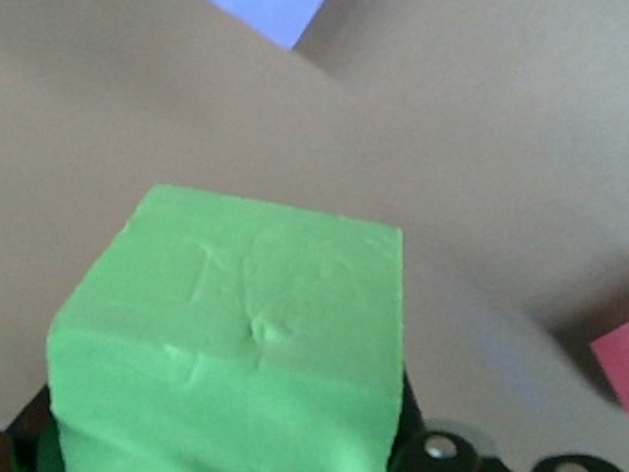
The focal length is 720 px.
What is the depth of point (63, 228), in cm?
40.4
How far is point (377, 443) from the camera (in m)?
0.114
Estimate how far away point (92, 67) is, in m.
0.374
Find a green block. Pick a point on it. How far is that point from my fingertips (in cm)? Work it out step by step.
Where the fingertips would meet: pixel (235, 401), depth ≈ 16.4 cm
Green block: pixel (227, 364), depth ≈ 11.5 cm
Ahead = object depth - fingertip depth = 11.5 - 16.4 = -4.9 cm
Right of the fingertips ≈ 0.2 cm
Down from the fingertips ≈ -2.5 cm
Total distance = √(ahead² + right² + down²) = √((-4.9)² + 0.2² + (-2.5)²) = 5.5 cm
